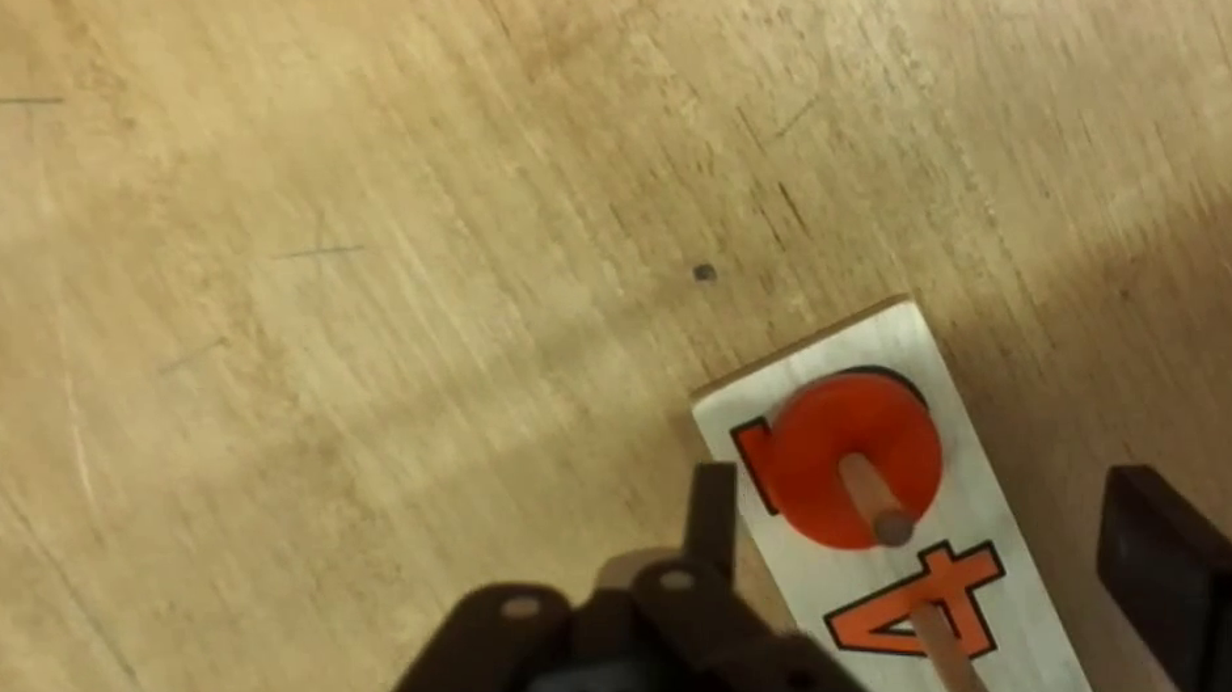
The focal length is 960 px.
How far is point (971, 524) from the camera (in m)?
0.221
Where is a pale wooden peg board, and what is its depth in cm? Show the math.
Pixel: (828, 577)
Edge pixels: (787, 605), (1007, 506)
Size in pixels = √((1007 − 787)² + (605 − 506)²) = 241 px
True size ≈ 5.6 cm
Distance from the camera = focal length × true size / size in pixels = 960 × 5.6 / 241 = 22.3 cm
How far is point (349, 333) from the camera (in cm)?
21.3
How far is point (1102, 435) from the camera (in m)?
0.220
